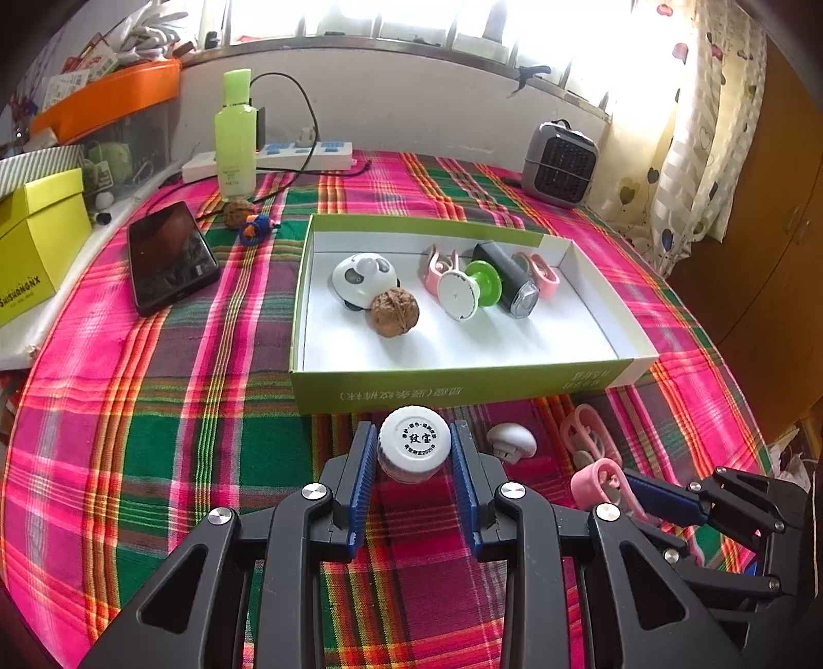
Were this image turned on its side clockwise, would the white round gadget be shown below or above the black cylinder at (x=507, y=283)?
above

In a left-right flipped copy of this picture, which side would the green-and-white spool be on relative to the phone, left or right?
left

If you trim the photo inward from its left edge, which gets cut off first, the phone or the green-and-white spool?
the phone

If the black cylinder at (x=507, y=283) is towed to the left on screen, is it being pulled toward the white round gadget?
yes

